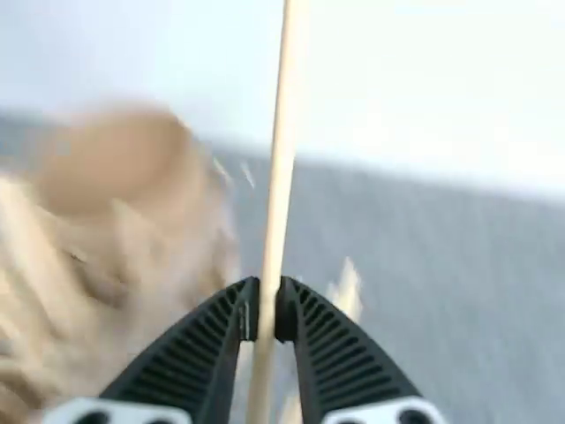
The spot at pixel [375, 314]: less than 20 cm from camera? True or false? False
The spot at pixel [542, 320]: less than 17 cm from camera? True or false? False
The spot at pixel [221, 128]: less than 22 cm from camera? True or false? False
The spot at pixel [199, 107]: less than 20 cm from camera? True or false? False
The spot at pixel [494, 149]: less than 20 cm from camera? True or false? False
